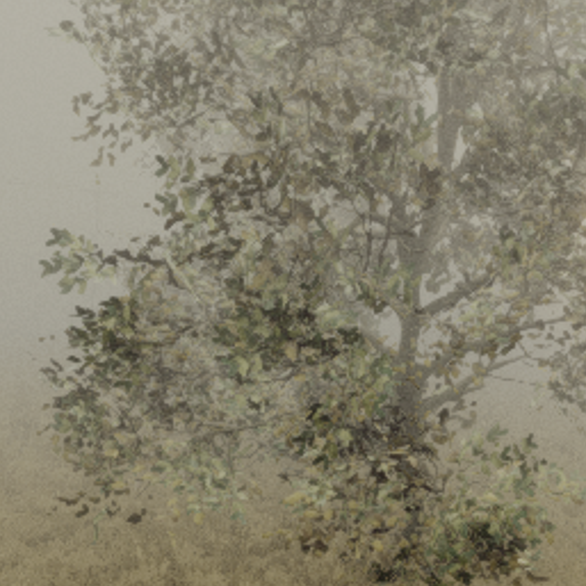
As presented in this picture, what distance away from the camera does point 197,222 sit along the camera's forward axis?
657 centimetres

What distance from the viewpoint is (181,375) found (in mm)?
11576

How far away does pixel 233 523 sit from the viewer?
1428 cm

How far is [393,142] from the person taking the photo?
7.59m

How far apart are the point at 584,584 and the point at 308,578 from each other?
177 inches

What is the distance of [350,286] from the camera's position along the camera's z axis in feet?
25.6

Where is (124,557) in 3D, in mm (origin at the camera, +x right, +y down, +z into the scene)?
(-2654, 4310, 11744)

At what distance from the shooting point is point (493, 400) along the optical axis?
33375mm

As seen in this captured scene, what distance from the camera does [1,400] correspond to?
2780cm

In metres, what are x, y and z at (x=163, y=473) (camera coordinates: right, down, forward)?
(-1.66, 2.42, 9.67)

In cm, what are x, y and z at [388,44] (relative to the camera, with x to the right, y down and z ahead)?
(100, -243, 747)

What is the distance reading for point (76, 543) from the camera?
41.5ft

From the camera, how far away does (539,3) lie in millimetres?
8219

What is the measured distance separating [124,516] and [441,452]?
993 centimetres
